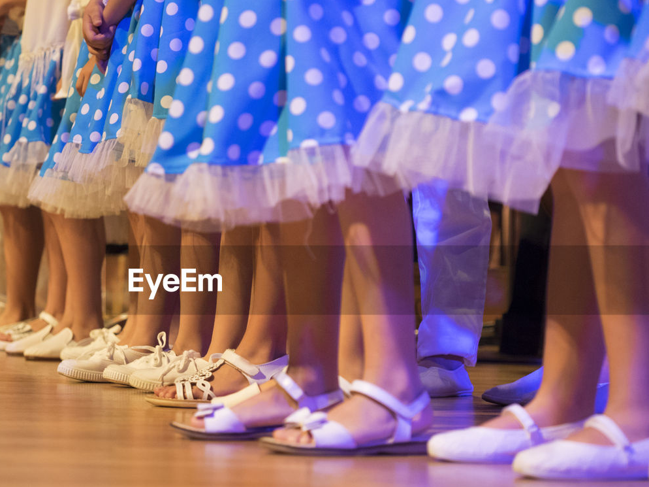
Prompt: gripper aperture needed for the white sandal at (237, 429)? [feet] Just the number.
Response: 0.2

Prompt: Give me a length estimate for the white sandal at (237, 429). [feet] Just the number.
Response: 0.6

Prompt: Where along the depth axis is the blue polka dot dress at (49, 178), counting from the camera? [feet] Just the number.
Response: 7.5

